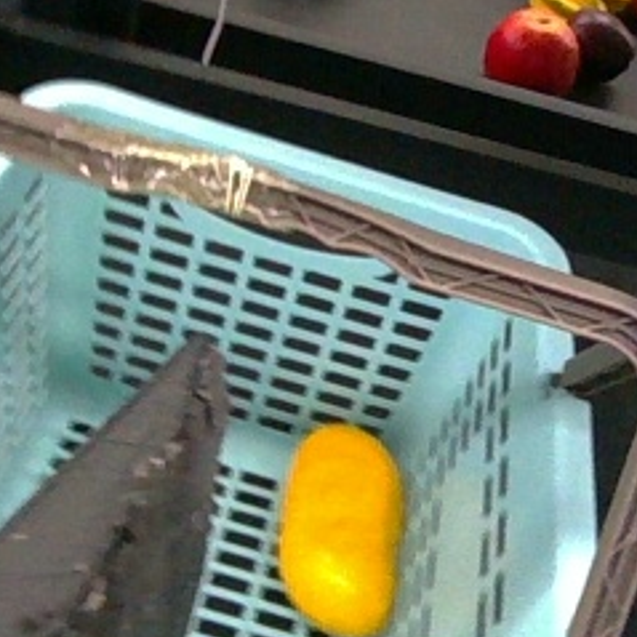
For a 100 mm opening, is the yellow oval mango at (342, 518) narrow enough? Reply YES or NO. YES
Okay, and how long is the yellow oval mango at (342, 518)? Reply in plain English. Approximately 110 mm.
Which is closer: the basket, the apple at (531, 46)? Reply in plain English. The basket is the nearer one.
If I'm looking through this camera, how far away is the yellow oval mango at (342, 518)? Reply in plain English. It's about 544 mm away.
